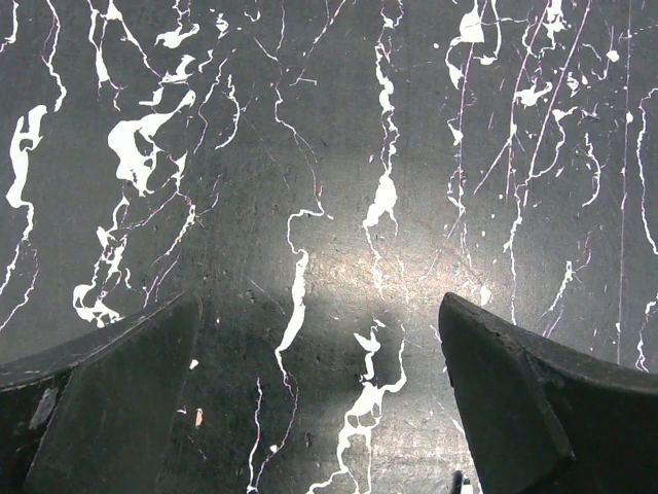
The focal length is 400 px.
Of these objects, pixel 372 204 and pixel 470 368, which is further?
pixel 372 204

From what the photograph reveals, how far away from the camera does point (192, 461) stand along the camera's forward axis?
7.07 inches

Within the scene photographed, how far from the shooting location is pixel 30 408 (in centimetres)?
6.6

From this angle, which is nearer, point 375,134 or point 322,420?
point 322,420

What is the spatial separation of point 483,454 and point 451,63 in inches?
7.42

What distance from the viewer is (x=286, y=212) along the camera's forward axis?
19.8cm

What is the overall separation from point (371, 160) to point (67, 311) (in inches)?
6.40

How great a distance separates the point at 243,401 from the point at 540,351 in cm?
13.6

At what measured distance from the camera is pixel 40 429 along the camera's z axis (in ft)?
0.223

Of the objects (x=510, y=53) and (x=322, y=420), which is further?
(x=510, y=53)

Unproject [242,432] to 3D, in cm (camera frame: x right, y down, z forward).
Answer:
(-3.6, 8.3, 18.3)

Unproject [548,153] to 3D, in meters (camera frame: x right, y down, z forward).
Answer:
(0.118, -0.050, 0.209)

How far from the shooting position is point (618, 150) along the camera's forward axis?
21.1cm

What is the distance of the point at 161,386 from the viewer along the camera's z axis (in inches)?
4.46

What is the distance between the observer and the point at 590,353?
19.5cm

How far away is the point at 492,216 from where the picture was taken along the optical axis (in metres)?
0.203

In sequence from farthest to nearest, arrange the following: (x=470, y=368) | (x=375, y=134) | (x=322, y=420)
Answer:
(x=375, y=134) > (x=322, y=420) > (x=470, y=368)

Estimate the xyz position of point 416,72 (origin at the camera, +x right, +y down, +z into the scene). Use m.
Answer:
(0.050, -0.093, 0.212)

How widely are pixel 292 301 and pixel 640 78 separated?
8.77 inches

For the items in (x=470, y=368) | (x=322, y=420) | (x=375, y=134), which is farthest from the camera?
(x=375, y=134)

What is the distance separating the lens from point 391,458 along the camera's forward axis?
18.4 cm

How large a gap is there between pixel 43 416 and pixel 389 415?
0.493 ft

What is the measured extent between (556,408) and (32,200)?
225 millimetres
